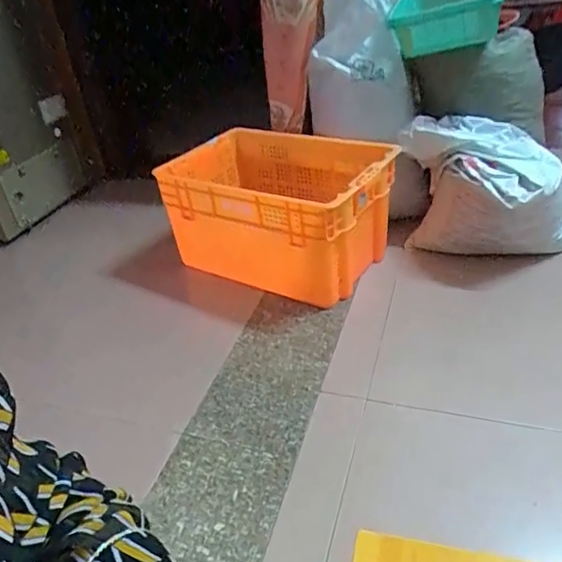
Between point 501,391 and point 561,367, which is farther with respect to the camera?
point 501,391

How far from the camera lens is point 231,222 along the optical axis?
1402 millimetres

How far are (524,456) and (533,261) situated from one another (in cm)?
72.9

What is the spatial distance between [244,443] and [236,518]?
0.159 metres

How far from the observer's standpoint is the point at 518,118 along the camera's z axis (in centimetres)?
177.2

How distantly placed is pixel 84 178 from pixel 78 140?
5.47 inches

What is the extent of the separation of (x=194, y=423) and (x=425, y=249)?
0.996m

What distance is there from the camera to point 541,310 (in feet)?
5.053

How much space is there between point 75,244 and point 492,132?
1.495 meters

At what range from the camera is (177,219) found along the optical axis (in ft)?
4.954

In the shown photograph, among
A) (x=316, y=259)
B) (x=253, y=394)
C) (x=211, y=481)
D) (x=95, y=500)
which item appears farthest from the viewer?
(x=316, y=259)

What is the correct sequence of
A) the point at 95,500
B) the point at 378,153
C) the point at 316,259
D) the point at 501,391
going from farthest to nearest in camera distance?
1. the point at 501,391
2. the point at 378,153
3. the point at 316,259
4. the point at 95,500

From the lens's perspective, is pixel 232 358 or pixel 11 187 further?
pixel 11 187

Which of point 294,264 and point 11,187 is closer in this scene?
point 294,264

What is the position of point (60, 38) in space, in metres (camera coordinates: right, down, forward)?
(-0.764, -0.838, 1.779)

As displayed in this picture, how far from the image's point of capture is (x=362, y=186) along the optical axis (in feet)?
4.043

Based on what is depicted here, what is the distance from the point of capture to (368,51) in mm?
1500

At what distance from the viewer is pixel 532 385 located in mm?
1746

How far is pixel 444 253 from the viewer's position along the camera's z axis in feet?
5.523

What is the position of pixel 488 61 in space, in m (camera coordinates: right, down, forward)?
(0.624, -0.659, 1.545)

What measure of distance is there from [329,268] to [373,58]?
667mm

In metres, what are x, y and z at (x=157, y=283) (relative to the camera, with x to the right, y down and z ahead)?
(-0.422, 0.007, 1.756)

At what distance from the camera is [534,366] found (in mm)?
1715
